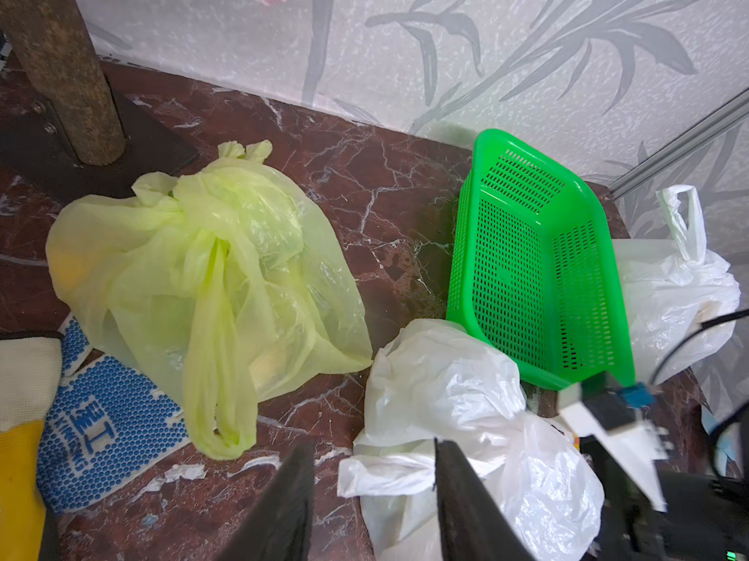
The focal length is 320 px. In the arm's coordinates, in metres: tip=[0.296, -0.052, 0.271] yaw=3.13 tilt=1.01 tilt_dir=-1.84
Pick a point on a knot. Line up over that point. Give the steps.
Knot: at (211, 219)
Going straight down, the gripper lands at: (275, 460)
Offset right in the image ~ -0.074 m
Offset up in the image ~ 0.114 m
Image right, in the arm's axes = (cos(yaw), sin(yaw)) = (cos(3.13), sin(3.13)) = (-1.000, 0.012)
Image up, in the arm's axes = (-sin(yaw), cos(yaw)) = (-0.012, -1.000)
Move = offset right * image right + offset up * image up = -0.074 * (-1.000, 0.012) + 0.114 * (-0.012, -1.000) = (0.073, -0.115) m
Goal = tip + move = (0.296, -0.052) + (0.073, -0.115) = (0.369, -0.167) m
Distance to move = sqrt(0.073**2 + (-0.115)**2) = 0.136 m
Lined up to begin with (within 0.02 m)? 0.136 >= 0.02, so no
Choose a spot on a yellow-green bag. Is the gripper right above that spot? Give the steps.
Yellow-green bag: at (199, 272)
Going straight down, the gripper lands at: (275, 460)
Offset right in the image ~ -0.076 m
Offset up in the image ~ 0.090 m
Image right, in the arm's axes = (cos(yaw), sin(yaw)) = (cos(3.13), sin(3.13)) = (-1.000, 0.012)
Image up, in the arm's axes = (-sin(yaw), cos(yaw)) = (-0.012, -1.000)
Move = offset right * image right + offset up * image up = -0.076 * (-1.000, 0.012) + 0.090 * (-0.012, -1.000) = (0.075, -0.091) m
Goal = tip + move = (0.296, -0.052) + (0.075, -0.091) = (0.371, -0.143) m
Distance to move = sqrt(0.075**2 + (-0.091)**2) = 0.118 m
Lined up (within 0.02 m)? 0.118 >= 0.02, so no
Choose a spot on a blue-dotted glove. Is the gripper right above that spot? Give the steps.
Blue-dotted glove: at (106, 428)
Going straight down, the gripper lands at: (275, 460)
Offset right in the image ~ -0.142 m
Offset up in the image ~ 0.021 m
Image right, in the arm's axes = (cos(yaw), sin(yaw)) = (cos(3.13), sin(3.13)) = (-1.000, 0.012)
Image up, in the arm's axes = (-sin(yaw), cos(yaw)) = (-0.012, -1.000)
Move = offset right * image right + offset up * image up = -0.142 * (-1.000, 0.012) + 0.021 * (-0.012, -1.000) = (0.142, -0.023) m
Goal = tip + move = (0.296, -0.052) + (0.142, -0.023) = (0.438, -0.075) m
Distance to move = sqrt(0.142**2 + (-0.023)**2) = 0.144 m
Lined up (within 0.02 m)? 0.144 >= 0.02, so no
